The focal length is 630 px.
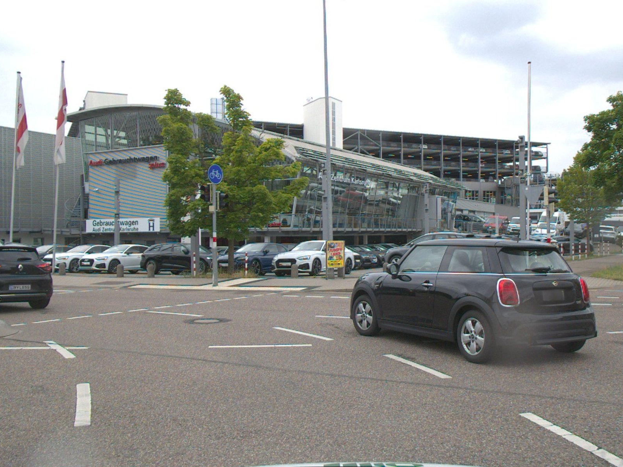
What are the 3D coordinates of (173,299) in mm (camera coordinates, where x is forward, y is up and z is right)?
(16389, -1611, -3556)

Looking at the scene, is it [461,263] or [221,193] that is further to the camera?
[221,193]

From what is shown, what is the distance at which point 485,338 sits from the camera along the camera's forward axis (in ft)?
23.6

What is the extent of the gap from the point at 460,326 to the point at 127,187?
47.0 metres

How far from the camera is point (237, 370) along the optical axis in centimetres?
711

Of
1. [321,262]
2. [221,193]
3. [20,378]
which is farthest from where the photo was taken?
[321,262]

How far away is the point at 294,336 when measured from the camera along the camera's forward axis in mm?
9430

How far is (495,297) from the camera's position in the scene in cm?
697

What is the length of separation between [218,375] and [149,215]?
44886mm

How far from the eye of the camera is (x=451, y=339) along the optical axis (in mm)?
7748

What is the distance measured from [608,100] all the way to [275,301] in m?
21.4

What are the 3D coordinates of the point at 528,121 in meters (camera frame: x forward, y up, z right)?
(27.37, 4.72, 9.60)

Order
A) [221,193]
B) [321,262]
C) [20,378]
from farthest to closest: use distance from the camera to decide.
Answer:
[321,262] → [221,193] → [20,378]

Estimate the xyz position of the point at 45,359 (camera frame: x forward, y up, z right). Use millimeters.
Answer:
(7891, -1475, -3261)

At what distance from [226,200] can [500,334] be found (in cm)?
1619

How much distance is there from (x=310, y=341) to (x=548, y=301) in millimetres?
3431

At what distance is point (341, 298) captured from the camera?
15.8m

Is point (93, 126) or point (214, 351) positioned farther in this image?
point (93, 126)

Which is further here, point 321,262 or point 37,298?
point 321,262

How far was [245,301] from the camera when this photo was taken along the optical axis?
15.2 metres

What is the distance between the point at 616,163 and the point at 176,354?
1044 inches

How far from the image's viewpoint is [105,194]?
52816mm

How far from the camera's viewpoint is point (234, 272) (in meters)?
24.1
